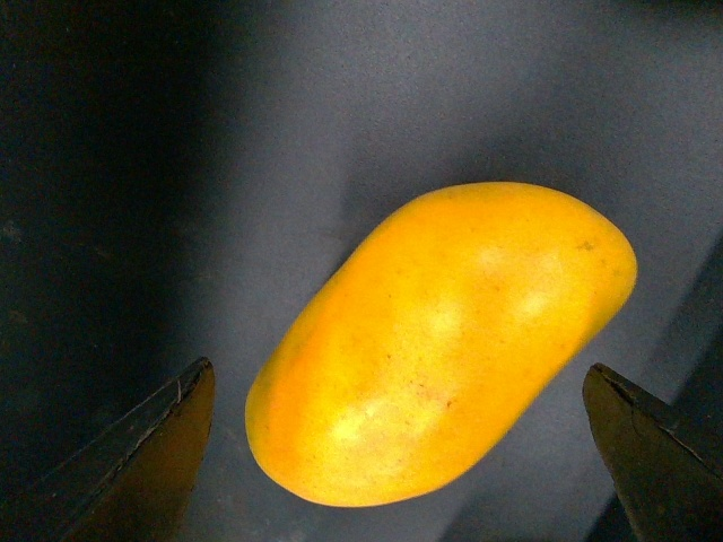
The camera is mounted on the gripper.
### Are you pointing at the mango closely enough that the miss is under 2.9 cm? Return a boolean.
True

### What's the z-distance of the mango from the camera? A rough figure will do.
In this image, the depth of the mango is roughly 10 cm.

